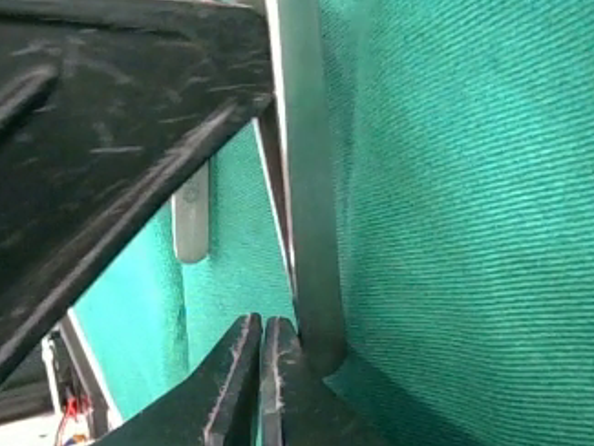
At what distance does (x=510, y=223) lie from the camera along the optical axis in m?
0.093

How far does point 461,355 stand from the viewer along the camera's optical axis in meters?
0.107

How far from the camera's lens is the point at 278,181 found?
0.427 feet

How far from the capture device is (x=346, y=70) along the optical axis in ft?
0.405

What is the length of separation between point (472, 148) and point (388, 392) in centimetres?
5.1

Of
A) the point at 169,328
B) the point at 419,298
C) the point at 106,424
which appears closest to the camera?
the point at 419,298

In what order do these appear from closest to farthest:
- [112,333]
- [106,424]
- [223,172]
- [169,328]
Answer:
[223,172], [169,328], [112,333], [106,424]

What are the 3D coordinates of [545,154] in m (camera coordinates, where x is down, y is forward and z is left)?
(-0.008, 0.086, -0.030)

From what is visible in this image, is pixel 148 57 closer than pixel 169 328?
Yes

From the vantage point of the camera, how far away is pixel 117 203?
0.347 ft

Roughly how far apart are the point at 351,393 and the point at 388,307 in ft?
0.085

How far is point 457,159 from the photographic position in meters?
0.101

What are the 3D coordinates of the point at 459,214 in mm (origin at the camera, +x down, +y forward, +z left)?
(-1, 102, -23)

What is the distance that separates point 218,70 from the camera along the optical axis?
0.109m

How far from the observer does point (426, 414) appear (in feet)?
0.385

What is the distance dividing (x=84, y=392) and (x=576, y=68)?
0.462m

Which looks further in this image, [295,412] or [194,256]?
[194,256]

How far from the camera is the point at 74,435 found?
20.24 inches

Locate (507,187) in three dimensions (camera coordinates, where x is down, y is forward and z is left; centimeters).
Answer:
(-0.5, 9.3, -2.7)

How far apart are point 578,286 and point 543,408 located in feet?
0.060

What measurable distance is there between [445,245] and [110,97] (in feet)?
0.174
